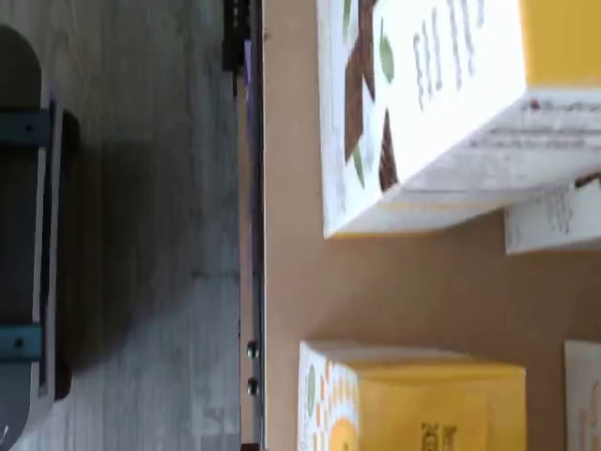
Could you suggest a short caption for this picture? Cartons on a brown surface, seen from above
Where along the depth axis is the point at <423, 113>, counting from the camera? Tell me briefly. About 5.3 in from the camera.
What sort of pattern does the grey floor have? Streaky wood grain
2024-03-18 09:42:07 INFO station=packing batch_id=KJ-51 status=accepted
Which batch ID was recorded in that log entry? The batch ID recorded was KJ-51.
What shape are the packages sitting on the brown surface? They are rectangular boxes with flat sides and straight edges.
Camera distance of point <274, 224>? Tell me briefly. Maybe 11.1 in.
